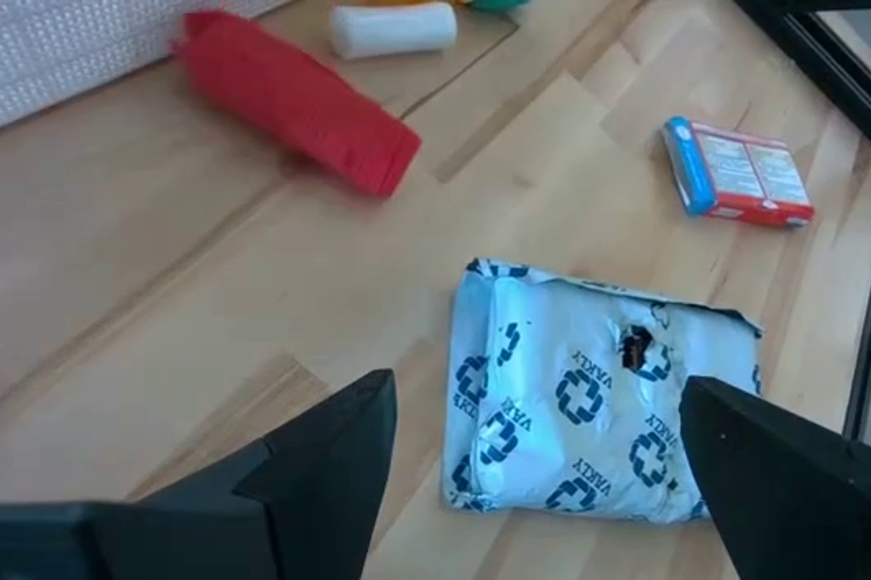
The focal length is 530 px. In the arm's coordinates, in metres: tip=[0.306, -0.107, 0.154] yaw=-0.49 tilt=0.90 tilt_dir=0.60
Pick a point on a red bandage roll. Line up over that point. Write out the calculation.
Red bandage roll: pixel (262, 79)
Where the gripper would land: (332, 473)
Error right in the picture ≈ -0.064 m
Error up in the picture ≈ 0.179 m
Picture right, in the arm's axes = (cos(yaw), sin(yaw)) = (cos(-0.49), sin(-0.49)) = (0.882, -0.471)
Picture up, in the arm's axes = (-sin(yaw), cos(yaw)) = (0.471, 0.882)
Move = error right × picture right + error up × picture up = -0.064 × (0.882, -0.471) + 0.179 × (0.471, 0.882) = (0.028, 0.188) m
Target = tip + move = (0.306, -0.107) + (0.028, 0.188) = (0.334, 0.081) m
Distance to move = √(0.028² + 0.188²) = 0.190 m
Lined up before moving (within 0.02 m)? 0.190 ≥ 0.02, so no
